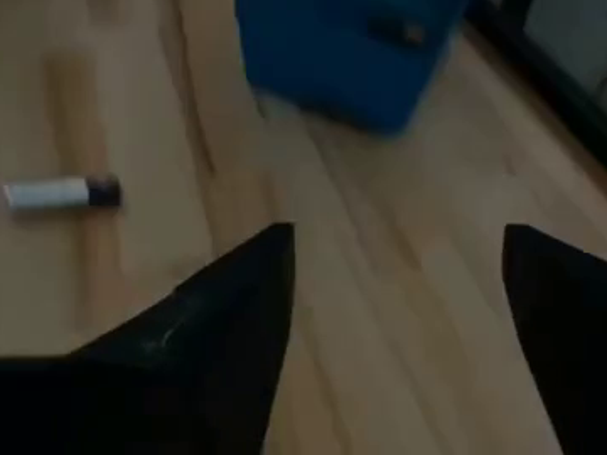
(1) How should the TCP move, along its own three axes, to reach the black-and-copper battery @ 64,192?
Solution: 14.2 centimeters left / 5.1 centimeters down / 13.5 centimeters forward
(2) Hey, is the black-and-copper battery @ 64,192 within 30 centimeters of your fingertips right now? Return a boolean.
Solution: true
